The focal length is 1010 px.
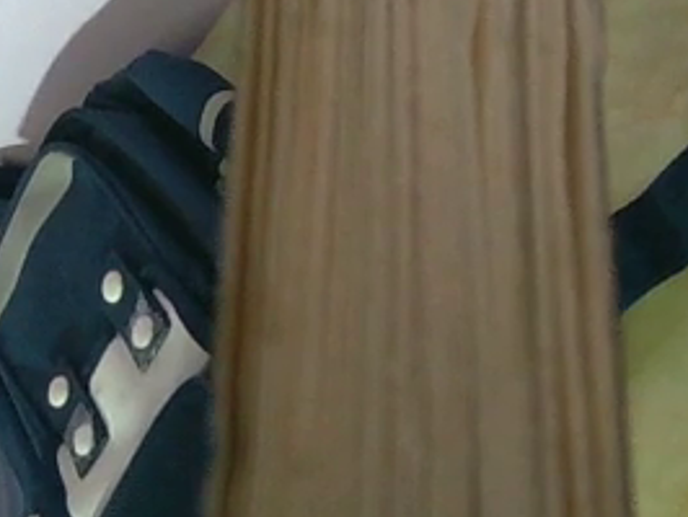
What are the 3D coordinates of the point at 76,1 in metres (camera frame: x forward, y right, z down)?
(0.518, -0.137, -0.132)

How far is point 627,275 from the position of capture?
0.875 feet

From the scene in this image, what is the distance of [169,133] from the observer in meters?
0.44

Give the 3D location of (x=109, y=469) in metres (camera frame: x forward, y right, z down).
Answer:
(0.413, -0.096, 0.087)

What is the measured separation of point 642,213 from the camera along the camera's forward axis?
267mm

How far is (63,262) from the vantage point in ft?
1.51

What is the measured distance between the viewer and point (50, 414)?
45.7cm

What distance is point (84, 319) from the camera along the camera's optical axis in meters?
0.44

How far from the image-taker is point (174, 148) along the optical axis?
0.44 m

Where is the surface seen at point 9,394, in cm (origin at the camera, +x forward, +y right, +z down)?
(48.3, -16.1, 6.5)

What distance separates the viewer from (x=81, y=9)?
521 millimetres

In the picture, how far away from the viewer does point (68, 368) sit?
1.477ft
